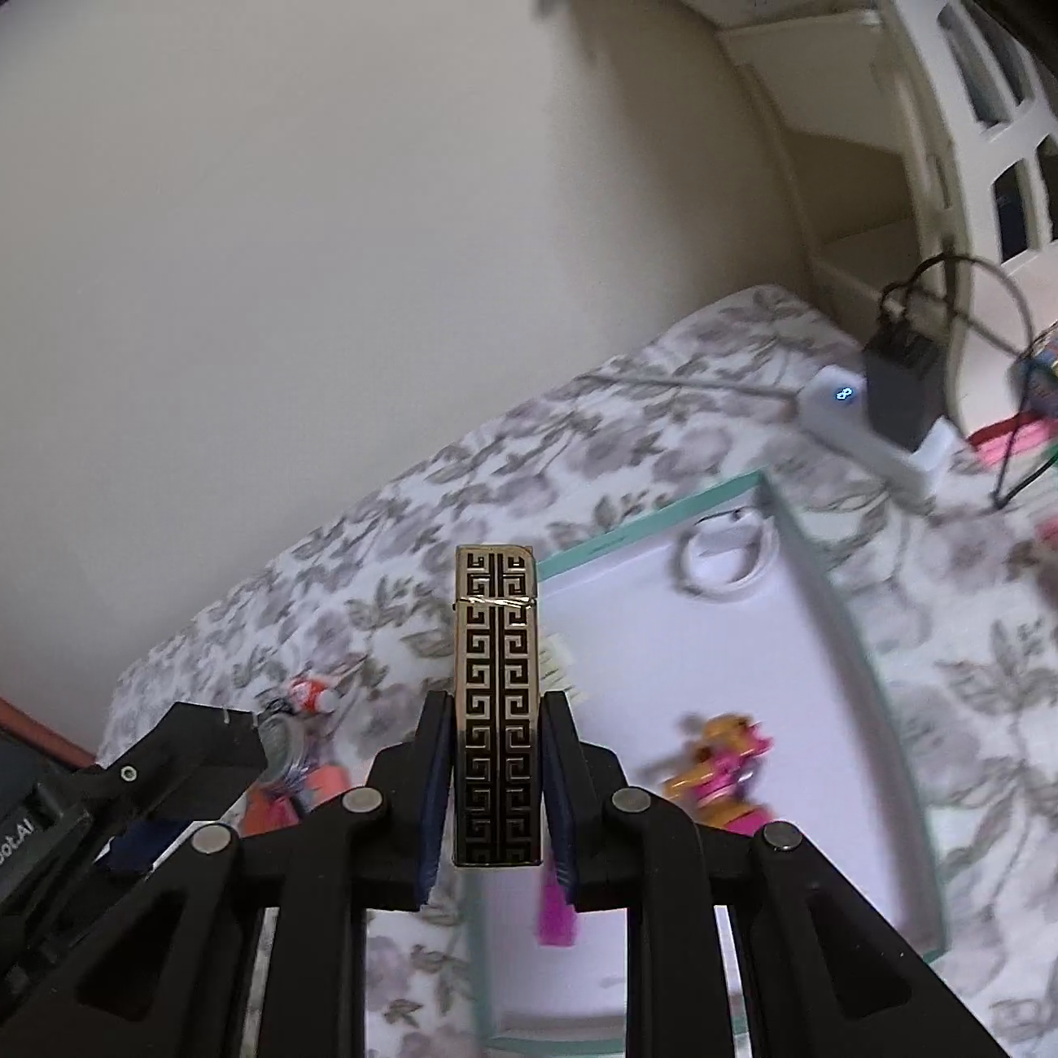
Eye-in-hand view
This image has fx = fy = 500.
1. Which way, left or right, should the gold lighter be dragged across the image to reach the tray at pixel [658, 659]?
Right
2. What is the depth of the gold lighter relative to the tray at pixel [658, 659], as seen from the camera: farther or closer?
Closer
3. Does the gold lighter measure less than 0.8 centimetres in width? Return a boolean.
False
